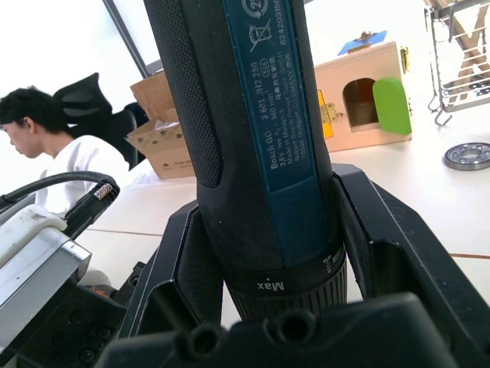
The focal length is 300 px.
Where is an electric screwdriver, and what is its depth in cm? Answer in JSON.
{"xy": [237, 61], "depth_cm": 6.0}
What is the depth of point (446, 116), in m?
0.40
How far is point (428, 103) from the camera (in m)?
0.42
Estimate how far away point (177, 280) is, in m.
0.06
